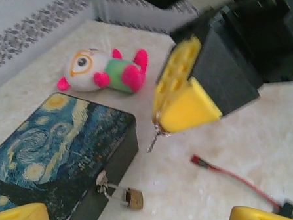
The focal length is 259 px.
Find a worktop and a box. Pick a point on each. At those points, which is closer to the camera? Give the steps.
Worktop: at (226, 134), depth ~ 48.6 cm
Box: at (43, 154), depth ~ 38.8 cm
Compare the depths: 38.8 < 48.6
Closer to the camera: box
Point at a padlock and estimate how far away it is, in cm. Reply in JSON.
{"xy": [134, 198], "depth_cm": 39.6}
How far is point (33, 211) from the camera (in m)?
0.08
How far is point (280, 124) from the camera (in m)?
0.49
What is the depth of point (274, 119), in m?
0.50
